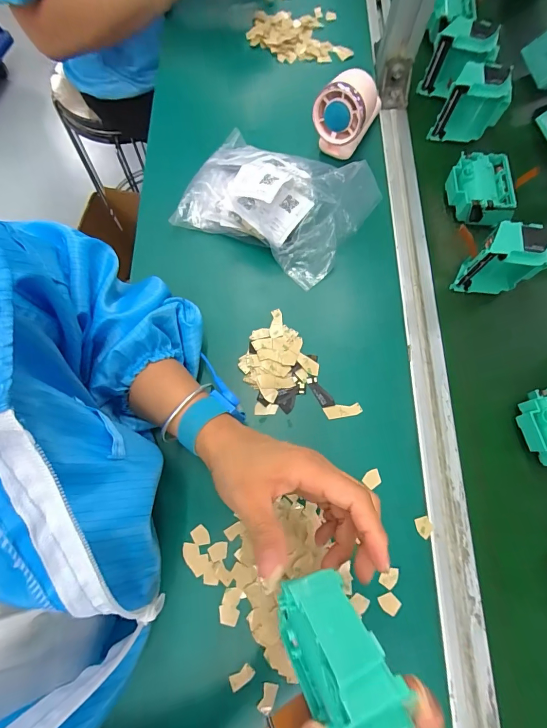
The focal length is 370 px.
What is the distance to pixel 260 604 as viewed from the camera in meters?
0.309

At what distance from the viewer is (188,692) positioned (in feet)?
0.976

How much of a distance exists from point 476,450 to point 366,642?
0.272m

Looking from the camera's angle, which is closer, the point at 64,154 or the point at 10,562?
the point at 10,562

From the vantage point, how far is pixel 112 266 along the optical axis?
321 mm

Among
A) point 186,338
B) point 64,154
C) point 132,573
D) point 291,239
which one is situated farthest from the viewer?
point 64,154

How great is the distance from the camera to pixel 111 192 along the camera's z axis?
0.945 m

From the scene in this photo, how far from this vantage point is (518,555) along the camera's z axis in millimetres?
343

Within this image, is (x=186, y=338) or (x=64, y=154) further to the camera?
(x=64, y=154)

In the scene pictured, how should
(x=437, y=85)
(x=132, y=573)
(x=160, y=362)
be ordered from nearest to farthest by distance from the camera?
(x=132, y=573), (x=160, y=362), (x=437, y=85)

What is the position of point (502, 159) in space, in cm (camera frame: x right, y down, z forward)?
(26.9, -24.1, 43.1)

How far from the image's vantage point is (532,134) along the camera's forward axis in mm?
512

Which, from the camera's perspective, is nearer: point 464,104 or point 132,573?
point 132,573

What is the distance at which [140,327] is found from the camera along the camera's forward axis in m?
0.295

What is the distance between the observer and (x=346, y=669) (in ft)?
0.503

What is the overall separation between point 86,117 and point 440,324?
2.947 feet

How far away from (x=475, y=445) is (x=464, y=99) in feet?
1.335

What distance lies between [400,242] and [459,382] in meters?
0.174

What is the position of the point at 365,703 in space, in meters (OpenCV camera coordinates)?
(0.038, 0.140, 0.150)

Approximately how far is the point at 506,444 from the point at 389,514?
14.3 centimetres

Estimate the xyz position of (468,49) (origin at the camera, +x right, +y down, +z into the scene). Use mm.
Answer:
(240, -387, 450)

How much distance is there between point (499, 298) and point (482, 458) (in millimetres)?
179

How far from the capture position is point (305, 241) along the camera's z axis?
39.4cm
